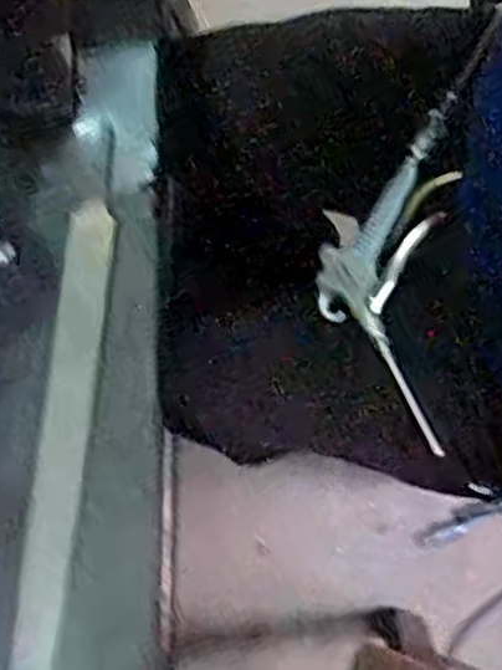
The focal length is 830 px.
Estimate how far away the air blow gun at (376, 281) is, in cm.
59.6
